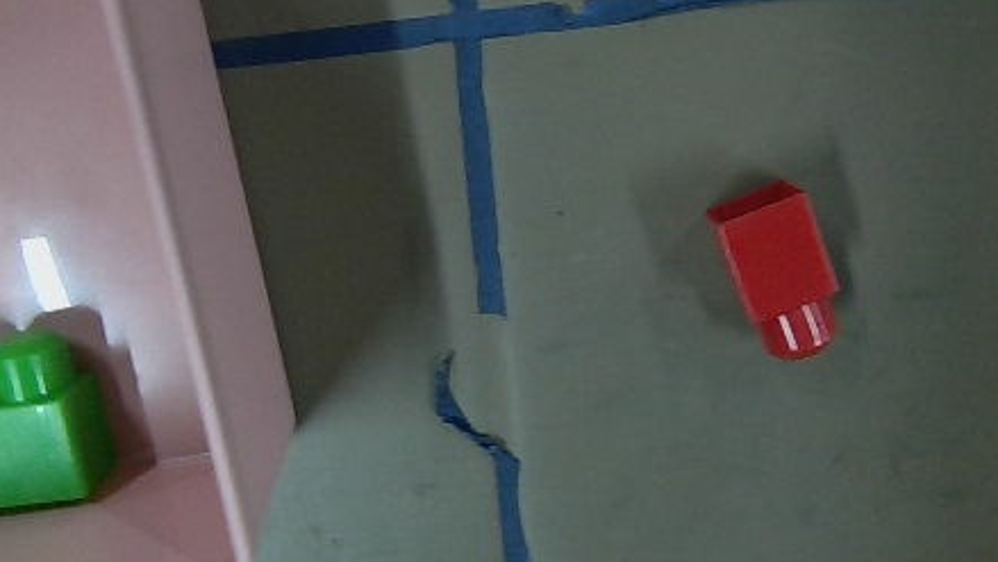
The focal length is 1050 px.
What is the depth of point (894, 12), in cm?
36.1
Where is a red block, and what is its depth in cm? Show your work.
Location: (787, 283)
Edge pixels: (752, 191), (815, 352)
Size in pixels = √((815 − 752)² + (352 − 191)²) = 173 px
Real size ≈ 5.9 cm
Depth = focal length × real size ÷ size in pixels = 1050 × 5.9 ÷ 173 = 35.8 cm
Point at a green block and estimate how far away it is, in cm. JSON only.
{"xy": [3, 431], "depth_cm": 36.7}
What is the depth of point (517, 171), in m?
0.376
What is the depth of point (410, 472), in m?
0.401
